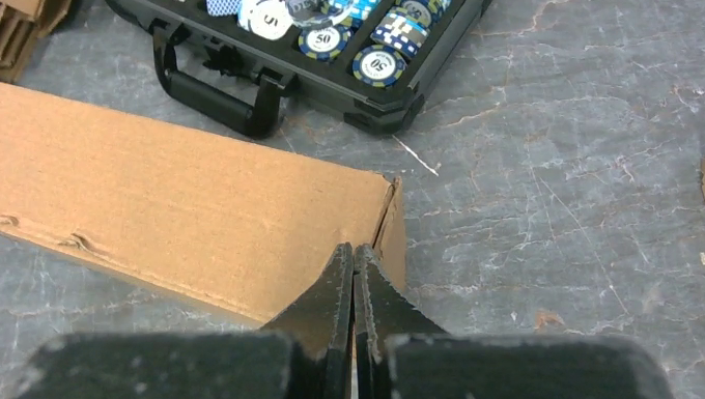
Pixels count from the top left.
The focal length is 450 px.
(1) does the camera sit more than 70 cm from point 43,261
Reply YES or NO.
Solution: NO
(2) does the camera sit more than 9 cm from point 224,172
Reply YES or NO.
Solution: YES
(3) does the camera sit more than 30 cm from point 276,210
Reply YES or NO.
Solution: NO
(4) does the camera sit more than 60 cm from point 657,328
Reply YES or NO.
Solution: NO
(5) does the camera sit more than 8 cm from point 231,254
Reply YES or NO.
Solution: YES
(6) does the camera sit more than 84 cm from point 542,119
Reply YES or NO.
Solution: NO
